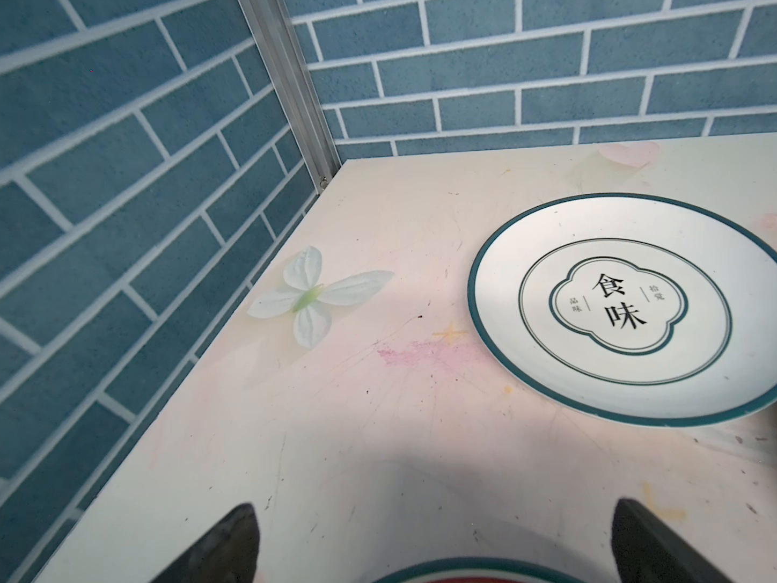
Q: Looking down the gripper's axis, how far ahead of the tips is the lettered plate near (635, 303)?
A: Roughly 14.3 centimeters
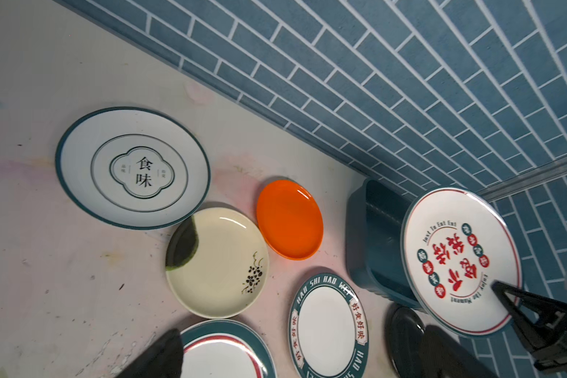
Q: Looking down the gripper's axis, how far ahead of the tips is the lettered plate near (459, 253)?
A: Roughly 21.7 centimeters
